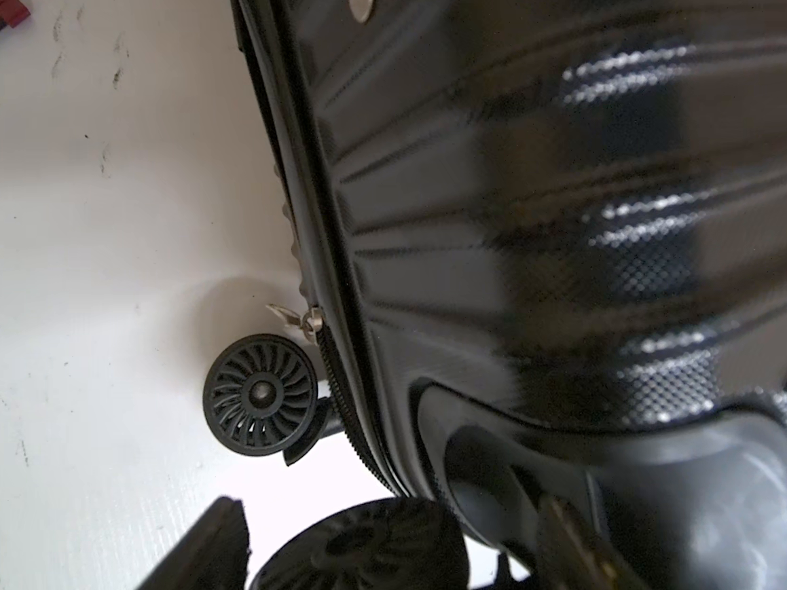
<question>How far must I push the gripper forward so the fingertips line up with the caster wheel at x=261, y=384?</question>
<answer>11.3 cm</answer>
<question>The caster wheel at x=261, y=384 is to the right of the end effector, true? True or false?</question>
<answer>false</answer>
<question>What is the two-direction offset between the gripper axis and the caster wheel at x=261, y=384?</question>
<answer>6.5 cm left; 6.5 cm down</answer>
